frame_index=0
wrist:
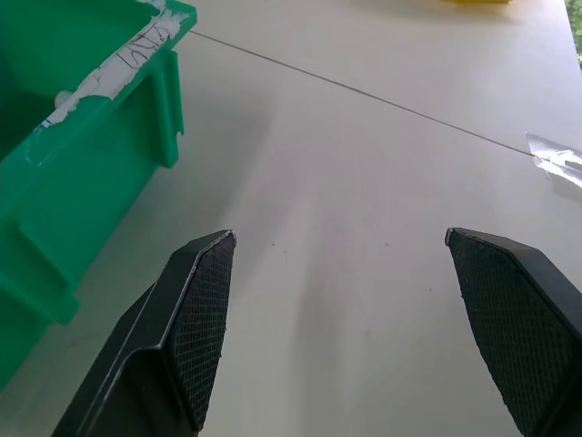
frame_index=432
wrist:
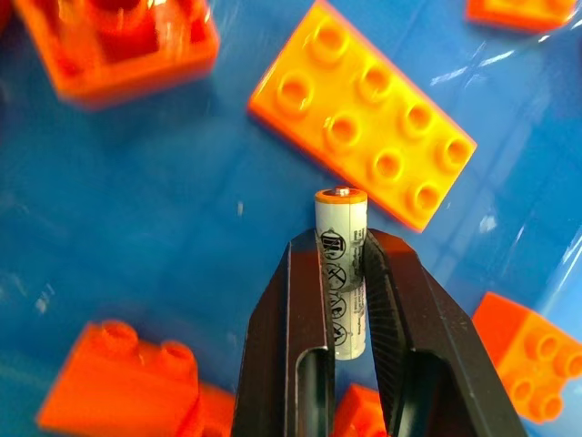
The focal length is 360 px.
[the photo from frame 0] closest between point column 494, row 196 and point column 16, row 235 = point column 16, row 235
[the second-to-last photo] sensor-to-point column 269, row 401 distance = 0.137 m
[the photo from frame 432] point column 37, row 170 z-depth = 0.085 m
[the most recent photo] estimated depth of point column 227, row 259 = 0.100 m
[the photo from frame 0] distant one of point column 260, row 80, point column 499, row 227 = point column 260, row 80
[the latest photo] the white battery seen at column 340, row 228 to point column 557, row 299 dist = 0.105 m
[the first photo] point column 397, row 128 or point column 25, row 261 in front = point column 25, row 261
